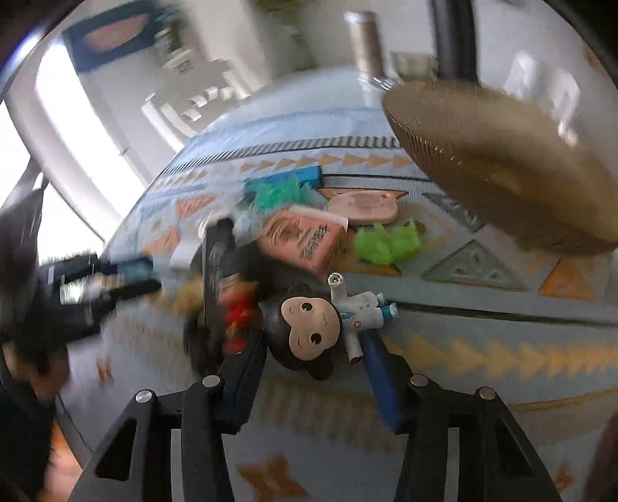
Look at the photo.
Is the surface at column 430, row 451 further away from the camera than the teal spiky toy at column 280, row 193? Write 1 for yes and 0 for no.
0
